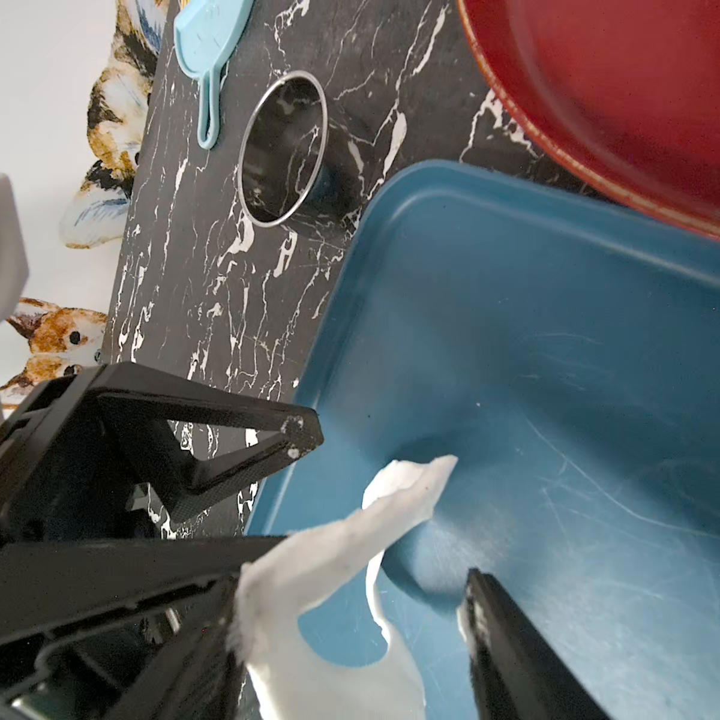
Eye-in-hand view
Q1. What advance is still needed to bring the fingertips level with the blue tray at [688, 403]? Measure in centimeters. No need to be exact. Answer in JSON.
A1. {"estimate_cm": 4}

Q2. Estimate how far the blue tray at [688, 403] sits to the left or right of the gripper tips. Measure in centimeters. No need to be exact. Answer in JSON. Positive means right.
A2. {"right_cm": 10}

